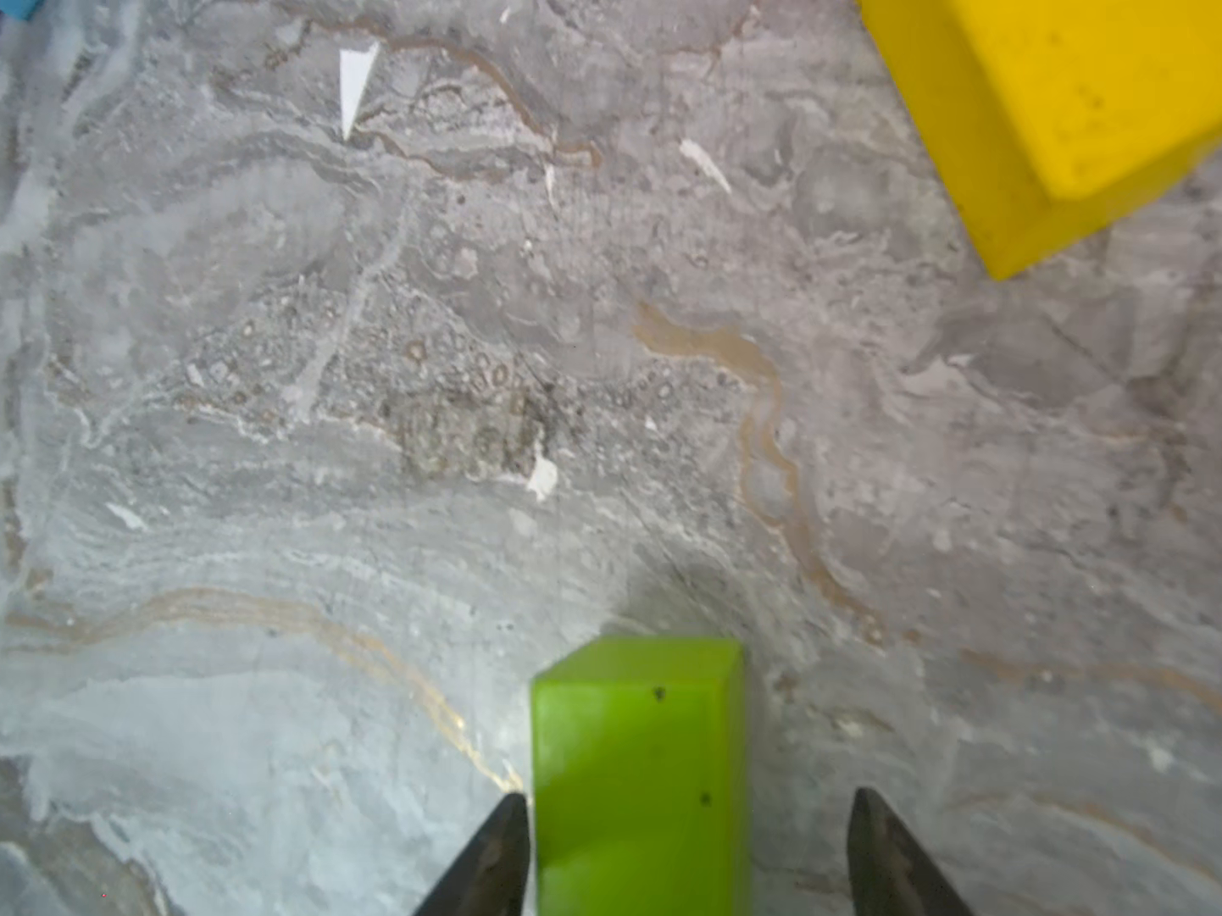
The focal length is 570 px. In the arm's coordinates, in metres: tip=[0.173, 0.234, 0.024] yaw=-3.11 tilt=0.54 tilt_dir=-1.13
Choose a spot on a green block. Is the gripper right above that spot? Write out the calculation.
Green block: pixel (637, 731)
Spot straight below the gripper: (697, 825)
Gap right in the picture ≈ -0.005 m
Gap up in the picture ≈ 0.019 m
Picture right, in the arm's axes = (cos(yaw), sin(yaw)) = (cos(-3.11), sin(-3.11)) = (-1.000, -0.032)
Picture up, in the arm's axes = (-sin(yaw), cos(yaw)) = (0.032, -1.000)
Move = gap right × picture right + gap up × picture up = -0.005 × (-1.000, -0.032) + 0.019 × (0.032, -1.000) = (0.006, -0.019) m
Goal = tip + move = (0.173, 0.234) + (0.006, -0.019) = (0.179, 0.215) m
Distance to move = √(0.006² + (-0.019)²) = 0.01992 m
Lined up (within 0.02 m)? 0.01992 < 0.02, so yes
